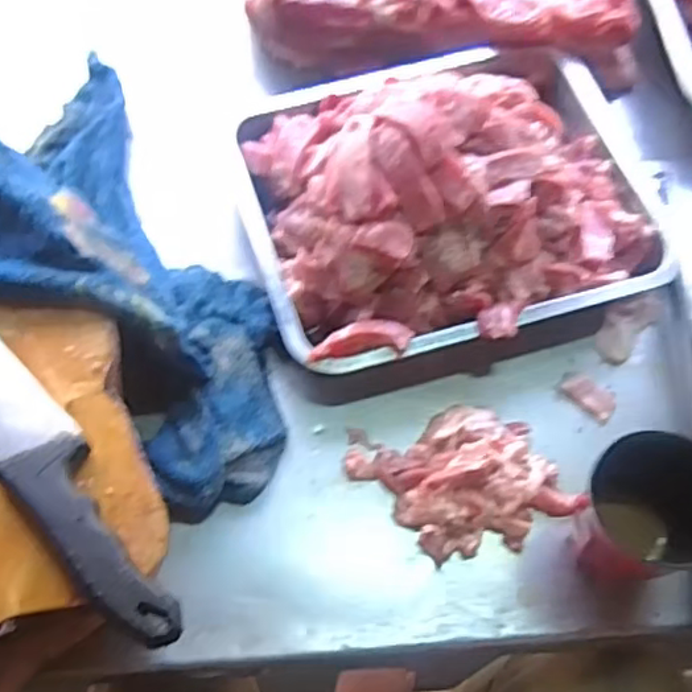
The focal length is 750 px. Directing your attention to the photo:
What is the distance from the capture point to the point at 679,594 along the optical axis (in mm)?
502

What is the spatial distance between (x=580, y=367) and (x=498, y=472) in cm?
12.2

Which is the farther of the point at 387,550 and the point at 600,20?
the point at 600,20

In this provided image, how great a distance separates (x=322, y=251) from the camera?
1.843 ft

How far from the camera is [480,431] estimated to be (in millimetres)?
534

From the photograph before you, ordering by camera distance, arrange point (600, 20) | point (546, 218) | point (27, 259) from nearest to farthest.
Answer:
point (27, 259), point (546, 218), point (600, 20)

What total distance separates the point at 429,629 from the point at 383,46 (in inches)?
19.59

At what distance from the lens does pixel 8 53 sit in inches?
30.18

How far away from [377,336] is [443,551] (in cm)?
15.6

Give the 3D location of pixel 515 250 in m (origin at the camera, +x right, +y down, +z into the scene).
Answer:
(0.119, -0.061, 0.575)

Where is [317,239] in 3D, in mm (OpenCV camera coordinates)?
(-23, -71, 571)

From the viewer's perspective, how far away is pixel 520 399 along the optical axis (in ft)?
1.887

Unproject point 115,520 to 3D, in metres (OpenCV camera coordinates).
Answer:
(-0.129, 0.099, 0.398)

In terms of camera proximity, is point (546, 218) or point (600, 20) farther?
point (600, 20)

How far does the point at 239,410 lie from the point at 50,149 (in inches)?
11.33

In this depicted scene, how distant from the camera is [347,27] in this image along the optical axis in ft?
2.309

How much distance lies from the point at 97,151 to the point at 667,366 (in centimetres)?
48.0

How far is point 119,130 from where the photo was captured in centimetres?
66.6

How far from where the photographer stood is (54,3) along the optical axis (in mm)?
797

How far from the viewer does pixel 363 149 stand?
0.564m

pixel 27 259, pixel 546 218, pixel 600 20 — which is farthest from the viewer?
pixel 600 20

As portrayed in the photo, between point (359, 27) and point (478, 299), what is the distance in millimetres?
281

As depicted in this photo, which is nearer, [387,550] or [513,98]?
[387,550]
